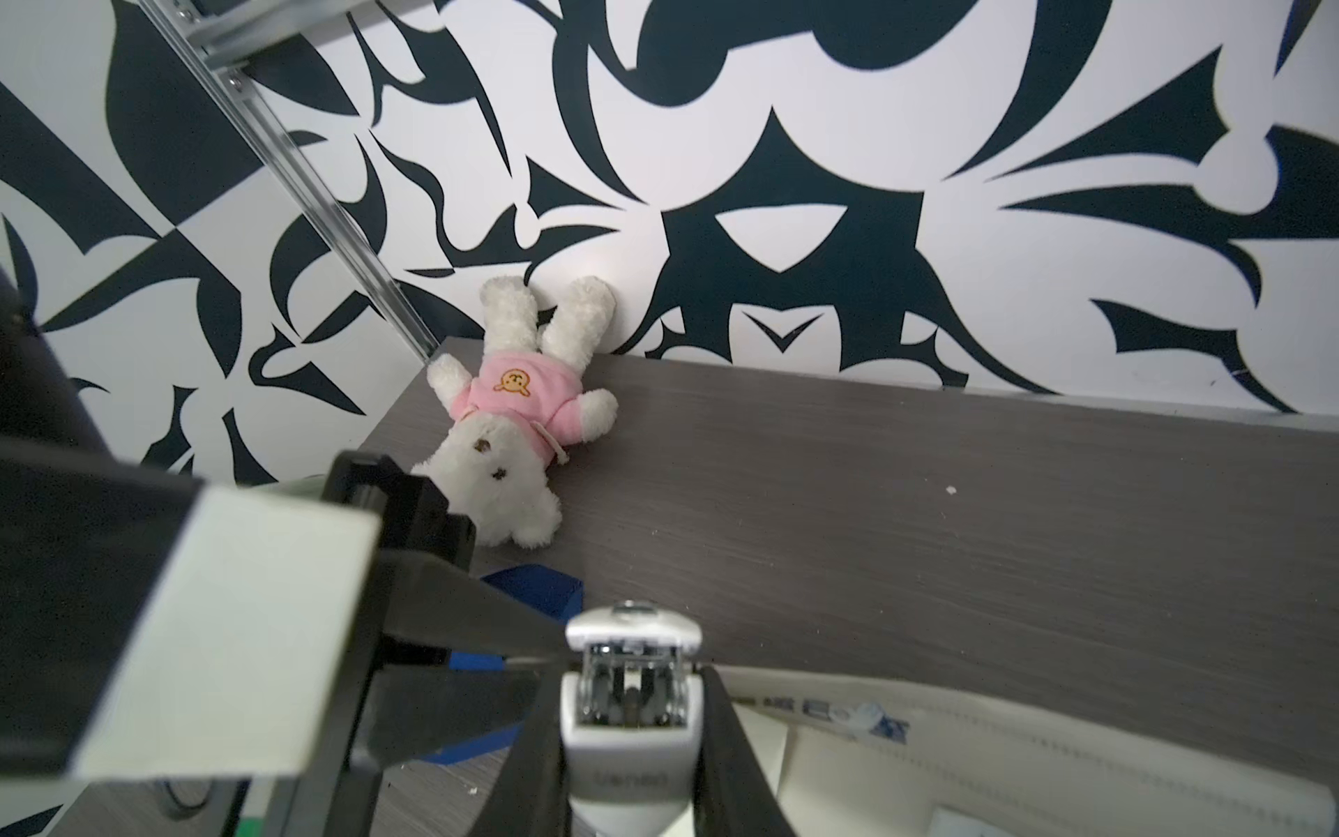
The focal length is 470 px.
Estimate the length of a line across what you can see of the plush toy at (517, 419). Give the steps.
Real span: about 28.9 cm
Edges: (500, 542), (534, 298)
Span in pixels = sqrt((534 - 500)^2 + (542 - 298)^2) = 246 px
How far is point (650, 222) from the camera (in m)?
0.482
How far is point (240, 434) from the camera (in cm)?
60.3
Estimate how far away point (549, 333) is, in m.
0.550
